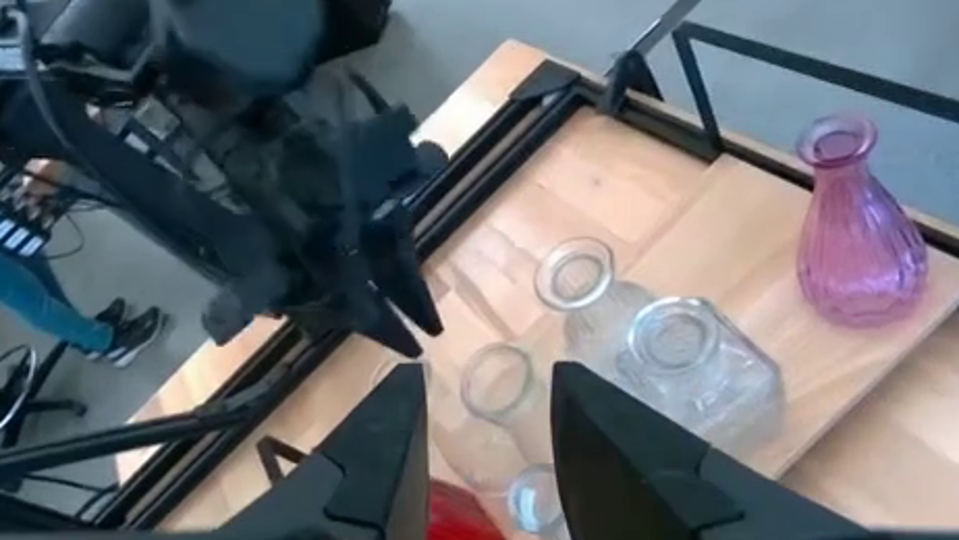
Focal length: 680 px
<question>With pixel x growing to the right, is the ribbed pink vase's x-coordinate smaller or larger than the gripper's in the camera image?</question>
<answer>Larger</answer>
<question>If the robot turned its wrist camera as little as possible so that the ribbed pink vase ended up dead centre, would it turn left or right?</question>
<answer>Right</answer>
